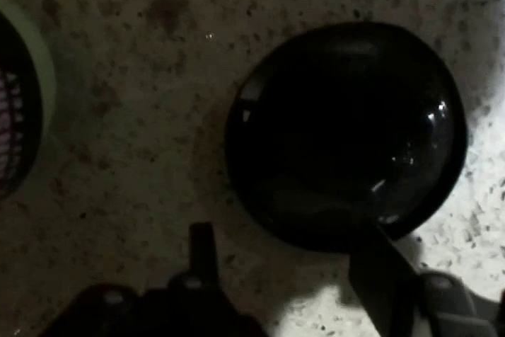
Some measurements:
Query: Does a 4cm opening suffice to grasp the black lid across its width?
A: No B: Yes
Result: A: No
